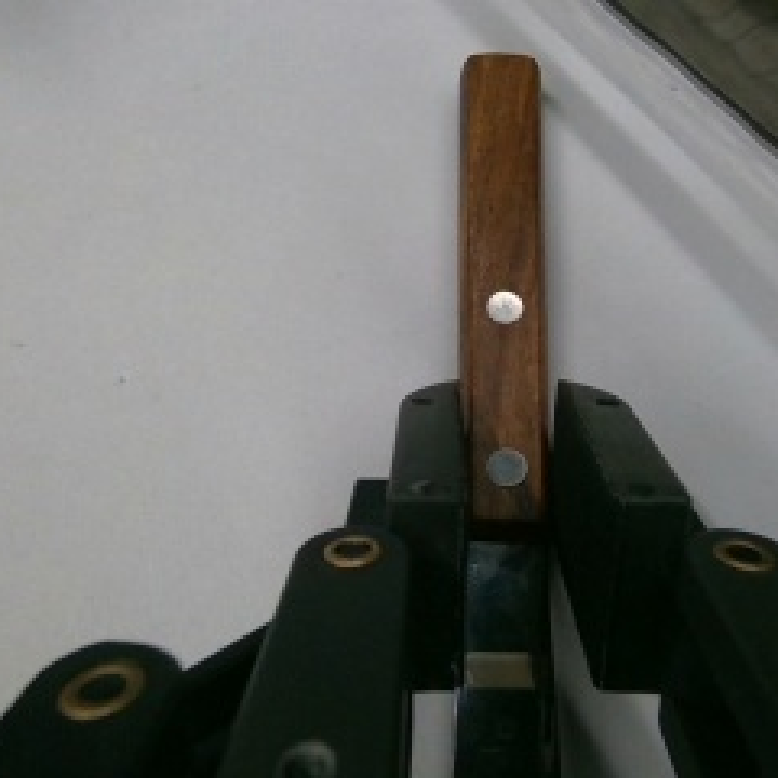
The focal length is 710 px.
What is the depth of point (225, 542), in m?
0.109
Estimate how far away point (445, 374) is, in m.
0.120
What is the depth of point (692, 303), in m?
0.124
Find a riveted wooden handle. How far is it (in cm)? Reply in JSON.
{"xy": [500, 82], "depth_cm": 12.2}
